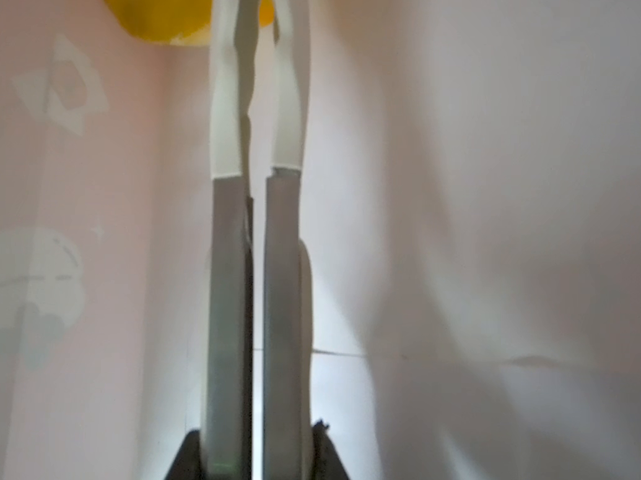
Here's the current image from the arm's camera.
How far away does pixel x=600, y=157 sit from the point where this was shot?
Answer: approx. 9.6 centimeters
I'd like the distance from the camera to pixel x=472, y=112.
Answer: approx. 10.8 centimeters
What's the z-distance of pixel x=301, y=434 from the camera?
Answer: approx. 8.0 centimeters
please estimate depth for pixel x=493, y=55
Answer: approx. 10.4 centimeters
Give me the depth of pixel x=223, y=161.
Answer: approx. 8.8 centimeters
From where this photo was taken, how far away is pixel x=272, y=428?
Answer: approx. 8.0 centimeters
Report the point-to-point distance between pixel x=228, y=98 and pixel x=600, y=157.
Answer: approx. 8.0 centimeters
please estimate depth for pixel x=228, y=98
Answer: approx. 9.0 centimeters
